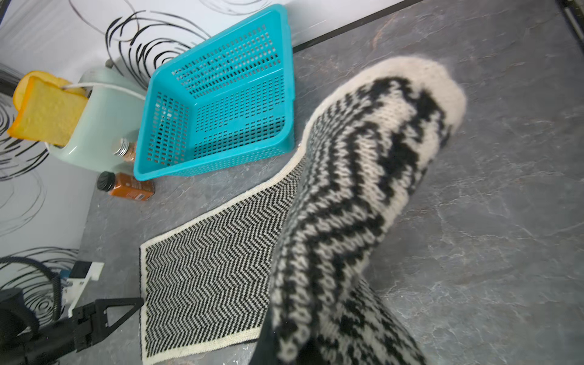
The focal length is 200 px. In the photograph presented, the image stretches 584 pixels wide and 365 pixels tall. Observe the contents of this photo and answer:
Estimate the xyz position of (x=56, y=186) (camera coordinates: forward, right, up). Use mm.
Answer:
(643, -725, -13)

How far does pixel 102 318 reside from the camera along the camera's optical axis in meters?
0.363

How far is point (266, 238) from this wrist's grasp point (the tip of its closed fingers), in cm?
28.9

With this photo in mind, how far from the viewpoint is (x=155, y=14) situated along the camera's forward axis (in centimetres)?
44.4

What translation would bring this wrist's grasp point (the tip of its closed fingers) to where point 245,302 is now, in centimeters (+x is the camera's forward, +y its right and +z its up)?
(26.9, -7.4, -15.0)

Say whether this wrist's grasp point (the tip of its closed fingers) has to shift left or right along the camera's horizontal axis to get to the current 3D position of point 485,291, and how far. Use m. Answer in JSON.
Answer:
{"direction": "right", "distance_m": 0.239}

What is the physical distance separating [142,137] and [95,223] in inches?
15.29

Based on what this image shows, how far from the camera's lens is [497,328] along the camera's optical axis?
23.4 cm

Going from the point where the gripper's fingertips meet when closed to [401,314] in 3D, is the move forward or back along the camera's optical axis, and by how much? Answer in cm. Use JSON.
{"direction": "forward", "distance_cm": 17.7}

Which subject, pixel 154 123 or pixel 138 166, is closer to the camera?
pixel 138 166

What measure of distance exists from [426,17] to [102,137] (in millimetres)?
705

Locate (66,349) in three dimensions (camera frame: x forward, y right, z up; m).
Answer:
(0.339, -0.366, -0.260)

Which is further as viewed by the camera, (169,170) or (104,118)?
(104,118)

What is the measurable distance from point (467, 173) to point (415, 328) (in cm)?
20.6

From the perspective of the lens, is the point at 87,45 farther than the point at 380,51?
Yes

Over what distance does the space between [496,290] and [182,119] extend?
0.646m

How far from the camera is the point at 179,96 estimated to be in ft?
1.728

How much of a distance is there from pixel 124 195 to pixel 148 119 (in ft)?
0.603

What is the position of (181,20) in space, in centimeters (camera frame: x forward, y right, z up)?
(45.5, -23.5, 33.6)

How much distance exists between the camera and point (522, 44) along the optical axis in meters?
0.292

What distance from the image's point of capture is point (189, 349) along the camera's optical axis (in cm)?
38.6

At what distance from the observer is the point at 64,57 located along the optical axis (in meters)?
0.524

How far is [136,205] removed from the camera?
56.0cm

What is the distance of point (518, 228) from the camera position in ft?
0.812

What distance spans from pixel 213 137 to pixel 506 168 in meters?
0.527

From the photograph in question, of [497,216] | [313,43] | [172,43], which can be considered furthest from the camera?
[172,43]

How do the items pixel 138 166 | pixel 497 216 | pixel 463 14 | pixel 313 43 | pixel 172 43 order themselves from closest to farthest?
pixel 497 216
pixel 463 14
pixel 138 166
pixel 313 43
pixel 172 43
